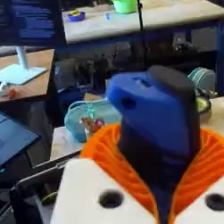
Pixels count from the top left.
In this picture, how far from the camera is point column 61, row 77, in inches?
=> Roughly 111.0 in.
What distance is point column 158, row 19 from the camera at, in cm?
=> Point column 158, row 19 sits about 224.3 cm away.
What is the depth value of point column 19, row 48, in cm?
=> About 166.4 cm.
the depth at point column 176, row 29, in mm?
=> 2172 mm or so.
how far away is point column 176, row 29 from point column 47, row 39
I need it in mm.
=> Best guess: 1009 mm.
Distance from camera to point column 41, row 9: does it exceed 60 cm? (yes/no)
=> Yes
